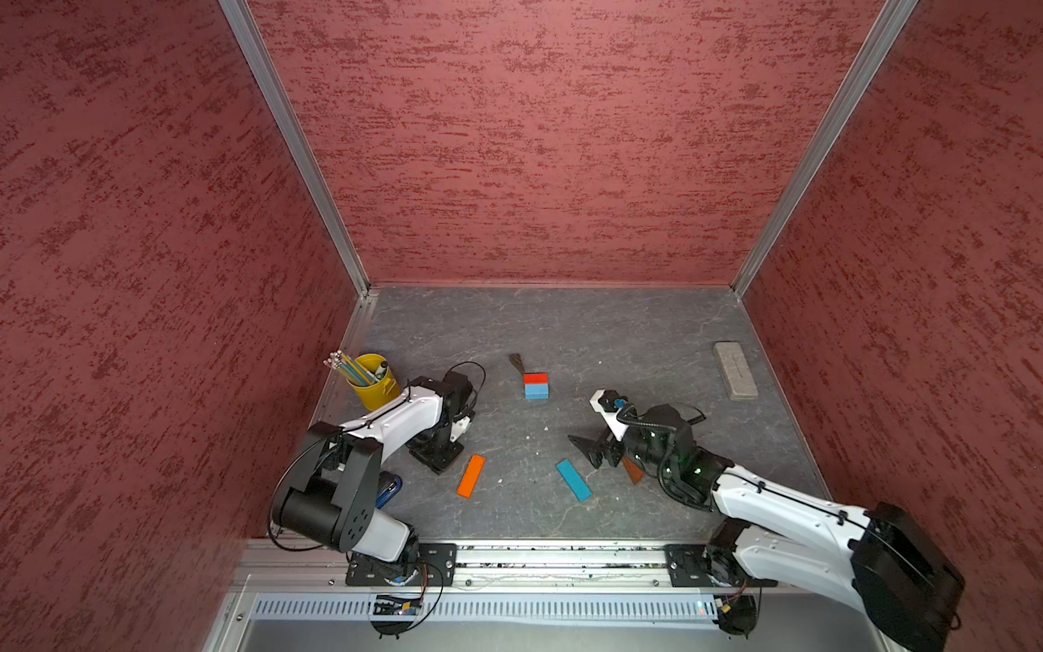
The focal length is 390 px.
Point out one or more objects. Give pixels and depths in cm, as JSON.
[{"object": "bundle of pencils", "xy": [337, 359], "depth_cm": 84.3}, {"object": "teal flat block", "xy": [579, 487], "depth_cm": 84.7}, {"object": "orange flat block", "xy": [471, 474], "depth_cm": 86.3}, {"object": "grey rectangular eraser block", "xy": [735, 370], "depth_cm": 101.3}]
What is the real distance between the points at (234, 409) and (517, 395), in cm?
57.8
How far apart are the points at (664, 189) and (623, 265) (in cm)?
26.2
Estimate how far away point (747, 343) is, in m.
1.104
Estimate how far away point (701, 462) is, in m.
0.639
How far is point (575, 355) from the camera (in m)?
1.075
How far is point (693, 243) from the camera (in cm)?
113.4
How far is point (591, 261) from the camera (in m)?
1.182
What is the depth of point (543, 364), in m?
1.050
